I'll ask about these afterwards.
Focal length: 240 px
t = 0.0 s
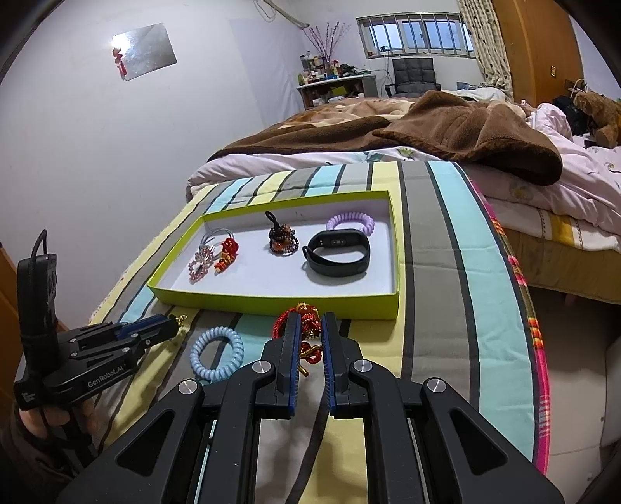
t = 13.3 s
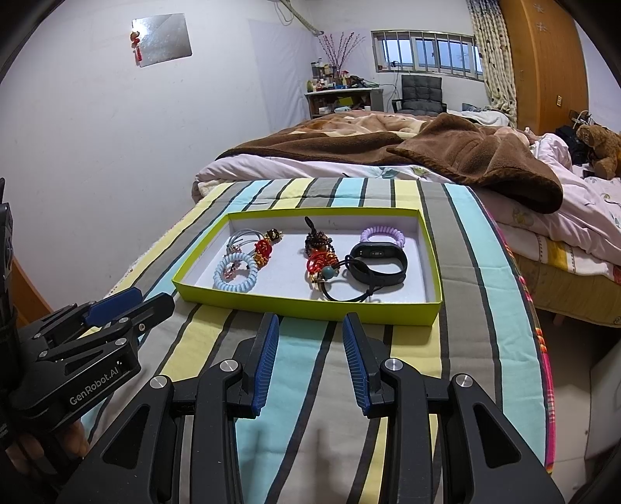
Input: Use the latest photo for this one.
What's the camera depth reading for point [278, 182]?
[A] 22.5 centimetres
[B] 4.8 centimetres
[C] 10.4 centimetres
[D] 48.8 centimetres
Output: D
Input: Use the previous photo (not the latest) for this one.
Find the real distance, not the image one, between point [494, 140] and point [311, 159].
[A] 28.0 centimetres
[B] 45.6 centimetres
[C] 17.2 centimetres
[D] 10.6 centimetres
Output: B
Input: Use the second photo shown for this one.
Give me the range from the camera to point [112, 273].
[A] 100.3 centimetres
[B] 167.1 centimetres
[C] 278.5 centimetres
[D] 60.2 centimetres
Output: A
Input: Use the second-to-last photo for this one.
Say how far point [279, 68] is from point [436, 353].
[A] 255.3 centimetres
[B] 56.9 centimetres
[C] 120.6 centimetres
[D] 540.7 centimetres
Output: A
